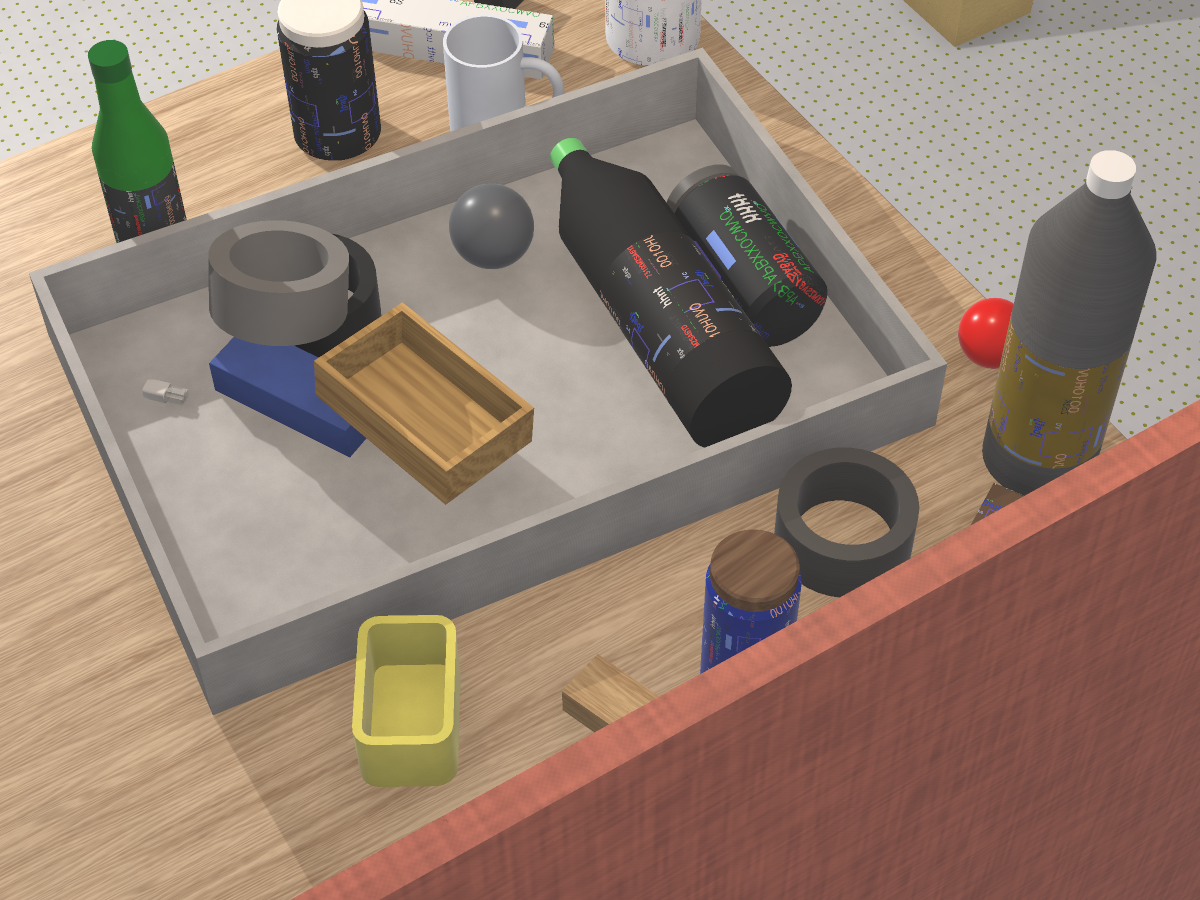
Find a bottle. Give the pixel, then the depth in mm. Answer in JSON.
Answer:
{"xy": [131, 150], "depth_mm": 1642}

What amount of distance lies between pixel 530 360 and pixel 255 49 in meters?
1.50

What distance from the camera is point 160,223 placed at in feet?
5.59

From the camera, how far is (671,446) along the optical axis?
5.410ft

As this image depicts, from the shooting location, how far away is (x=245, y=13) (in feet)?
10.15

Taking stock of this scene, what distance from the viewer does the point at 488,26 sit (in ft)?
6.00

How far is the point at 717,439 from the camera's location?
1627mm

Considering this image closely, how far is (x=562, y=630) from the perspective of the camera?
1.55m

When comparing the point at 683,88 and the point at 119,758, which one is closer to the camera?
the point at 119,758

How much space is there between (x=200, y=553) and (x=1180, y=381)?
148.9 centimetres

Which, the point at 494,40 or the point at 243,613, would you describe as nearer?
the point at 243,613

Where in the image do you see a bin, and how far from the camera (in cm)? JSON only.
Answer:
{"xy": [407, 701], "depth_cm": 150.7}

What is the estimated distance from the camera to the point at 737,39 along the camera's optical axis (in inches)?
120.25

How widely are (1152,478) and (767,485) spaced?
0.60 metres

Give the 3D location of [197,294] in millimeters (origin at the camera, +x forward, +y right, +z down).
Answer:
(1750, -333, -129)

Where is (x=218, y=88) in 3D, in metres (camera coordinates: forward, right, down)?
(1.910, -0.345, -0.326)

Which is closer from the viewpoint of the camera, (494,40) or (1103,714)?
(1103,714)

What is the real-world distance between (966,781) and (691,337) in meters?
0.52

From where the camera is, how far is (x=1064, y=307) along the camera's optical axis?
4.770ft
